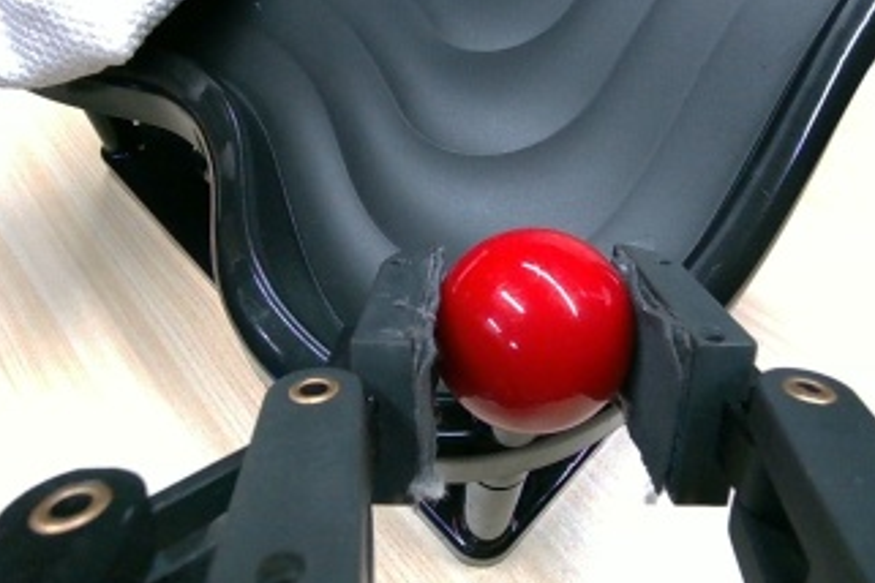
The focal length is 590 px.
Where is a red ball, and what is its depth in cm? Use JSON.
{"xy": [535, 314], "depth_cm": 8.5}
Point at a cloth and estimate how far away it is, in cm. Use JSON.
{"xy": [6, 31], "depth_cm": 17.2}
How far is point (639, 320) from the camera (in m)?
0.089
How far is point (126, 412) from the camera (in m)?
0.225
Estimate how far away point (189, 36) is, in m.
0.197
